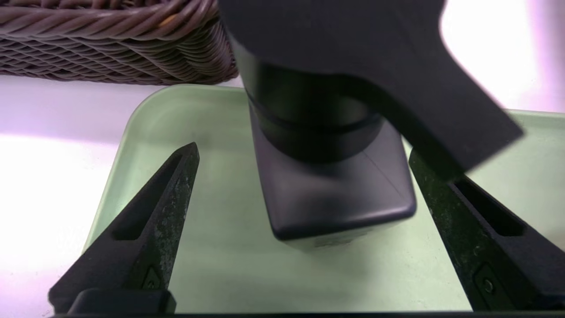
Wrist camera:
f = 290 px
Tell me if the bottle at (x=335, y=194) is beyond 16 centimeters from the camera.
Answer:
No.
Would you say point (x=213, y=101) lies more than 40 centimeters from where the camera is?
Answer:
No.
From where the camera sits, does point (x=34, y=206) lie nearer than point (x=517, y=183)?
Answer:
No.
